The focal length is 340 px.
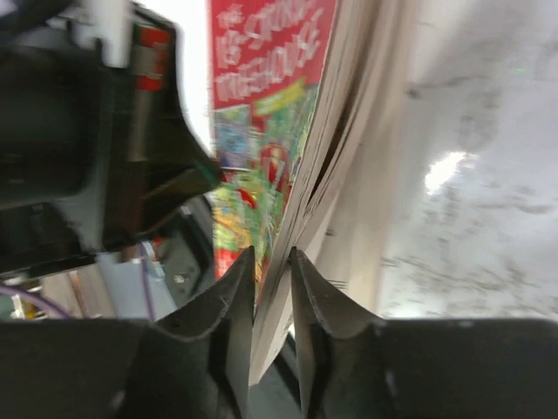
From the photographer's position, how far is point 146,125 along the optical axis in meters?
0.12

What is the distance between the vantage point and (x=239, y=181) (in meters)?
0.22

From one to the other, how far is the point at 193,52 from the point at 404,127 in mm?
186

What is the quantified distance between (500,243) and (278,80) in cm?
12.4

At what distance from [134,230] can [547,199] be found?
0.16 m

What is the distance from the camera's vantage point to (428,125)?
5.35 inches

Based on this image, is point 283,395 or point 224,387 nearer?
point 224,387

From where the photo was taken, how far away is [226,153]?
0.729 ft

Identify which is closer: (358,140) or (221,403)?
(221,403)

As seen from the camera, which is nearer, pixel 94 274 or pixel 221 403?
pixel 221 403

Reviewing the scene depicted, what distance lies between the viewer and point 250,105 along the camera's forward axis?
0.641ft

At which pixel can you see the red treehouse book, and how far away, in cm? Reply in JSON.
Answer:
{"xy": [270, 105], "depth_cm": 18.2}

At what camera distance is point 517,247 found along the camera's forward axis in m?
0.12

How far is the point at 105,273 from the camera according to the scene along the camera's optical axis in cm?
60.0

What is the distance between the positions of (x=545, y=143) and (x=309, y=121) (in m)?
0.09

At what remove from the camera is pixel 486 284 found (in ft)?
0.43

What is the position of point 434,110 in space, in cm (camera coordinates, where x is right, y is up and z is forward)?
(6.2, 3.9, 13.3)

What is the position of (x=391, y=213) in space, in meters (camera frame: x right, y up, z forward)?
(0.052, -0.001, 0.157)
